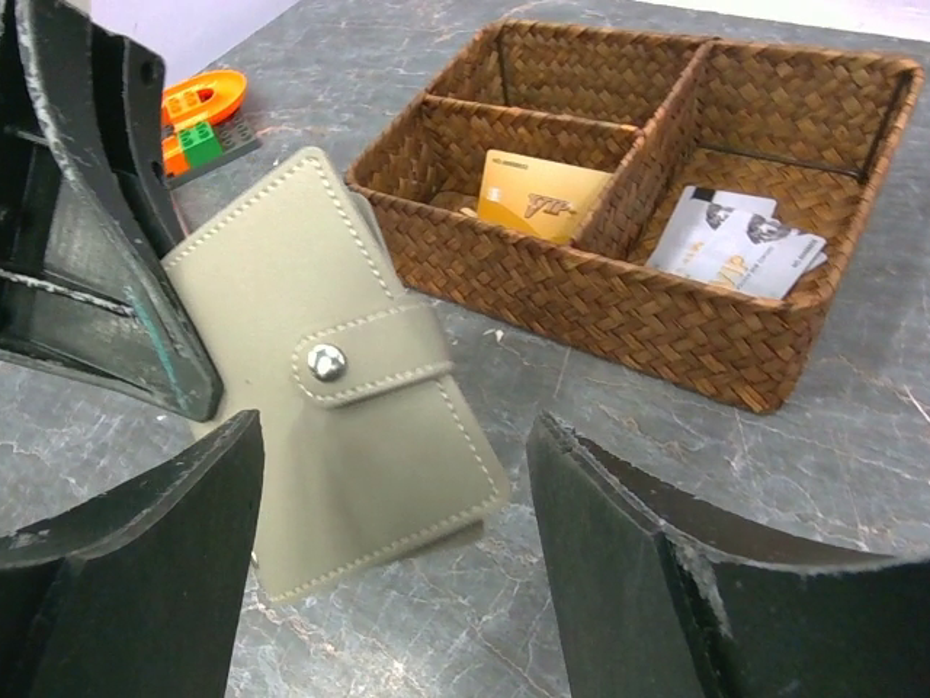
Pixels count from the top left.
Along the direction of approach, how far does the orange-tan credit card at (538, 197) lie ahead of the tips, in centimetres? 24.3 centimetres
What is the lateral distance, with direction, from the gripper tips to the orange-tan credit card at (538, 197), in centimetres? right: 8.7 centimetres
